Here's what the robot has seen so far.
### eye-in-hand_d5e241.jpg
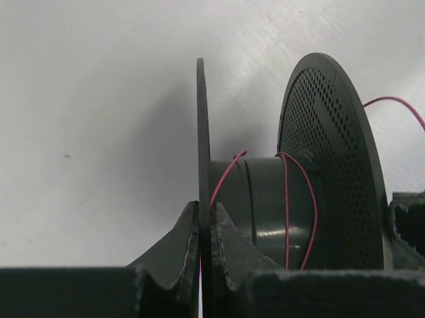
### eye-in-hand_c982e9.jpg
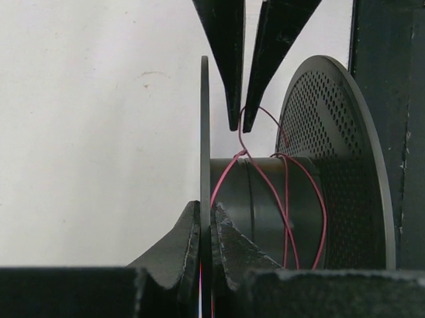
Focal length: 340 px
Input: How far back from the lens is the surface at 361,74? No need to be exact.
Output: 384 millimetres.
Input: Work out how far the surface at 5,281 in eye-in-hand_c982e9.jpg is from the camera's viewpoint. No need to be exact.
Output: Depth: 32 millimetres.
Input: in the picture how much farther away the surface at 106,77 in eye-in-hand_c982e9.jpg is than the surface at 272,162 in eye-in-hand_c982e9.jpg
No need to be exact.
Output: The gap is 217 millimetres.
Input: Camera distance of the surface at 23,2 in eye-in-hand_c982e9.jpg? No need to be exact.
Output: It's roughly 429 millimetres from the lens.
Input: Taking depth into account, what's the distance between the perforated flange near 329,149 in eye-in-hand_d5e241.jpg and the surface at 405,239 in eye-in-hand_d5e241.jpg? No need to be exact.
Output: Close to 61 millimetres.
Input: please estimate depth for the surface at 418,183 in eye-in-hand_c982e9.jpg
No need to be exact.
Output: The surface at 418,183 in eye-in-hand_c982e9.jpg sits about 359 millimetres away.
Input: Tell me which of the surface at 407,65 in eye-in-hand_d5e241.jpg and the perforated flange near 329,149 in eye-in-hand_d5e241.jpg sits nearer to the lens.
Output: The perforated flange near 329,149 in eye-in-hand_d5e241.jpg is the nearer one.
